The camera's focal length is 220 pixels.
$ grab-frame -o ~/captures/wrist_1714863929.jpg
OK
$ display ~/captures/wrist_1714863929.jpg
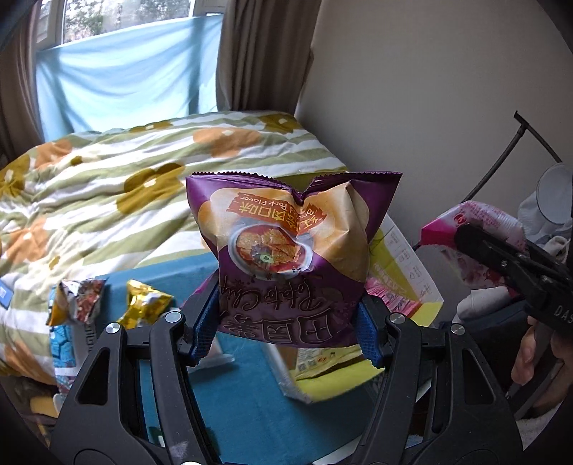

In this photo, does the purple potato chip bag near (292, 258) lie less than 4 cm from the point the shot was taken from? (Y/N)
N
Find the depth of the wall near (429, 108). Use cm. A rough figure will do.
~59 cm
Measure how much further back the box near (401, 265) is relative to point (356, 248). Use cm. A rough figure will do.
~25 cm
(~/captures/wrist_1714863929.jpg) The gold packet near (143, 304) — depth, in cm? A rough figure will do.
~26 cm
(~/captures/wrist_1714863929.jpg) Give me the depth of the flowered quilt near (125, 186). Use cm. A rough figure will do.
~68 cm
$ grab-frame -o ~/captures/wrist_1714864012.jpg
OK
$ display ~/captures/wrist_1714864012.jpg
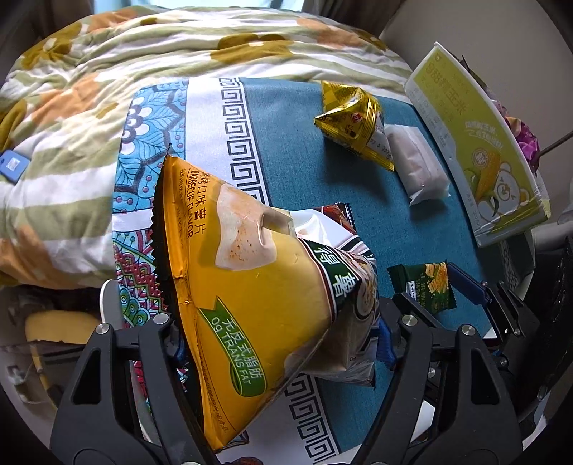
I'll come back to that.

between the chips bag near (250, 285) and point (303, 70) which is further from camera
Point (303, 70)
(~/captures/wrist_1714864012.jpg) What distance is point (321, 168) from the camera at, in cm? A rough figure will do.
~21 cm
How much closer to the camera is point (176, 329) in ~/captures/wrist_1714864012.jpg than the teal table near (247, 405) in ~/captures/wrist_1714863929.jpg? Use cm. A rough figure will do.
16 cm
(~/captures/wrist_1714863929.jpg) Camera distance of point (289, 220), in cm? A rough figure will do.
~10 cm
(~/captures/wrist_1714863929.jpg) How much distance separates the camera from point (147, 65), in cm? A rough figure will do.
~83 cm
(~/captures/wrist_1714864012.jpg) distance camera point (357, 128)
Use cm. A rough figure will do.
~19 cm
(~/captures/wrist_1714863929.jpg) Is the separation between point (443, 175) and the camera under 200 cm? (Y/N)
Y
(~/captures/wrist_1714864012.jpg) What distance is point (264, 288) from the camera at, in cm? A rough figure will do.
~7 cm
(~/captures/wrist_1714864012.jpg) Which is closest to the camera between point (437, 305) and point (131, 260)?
Point (131, 260)
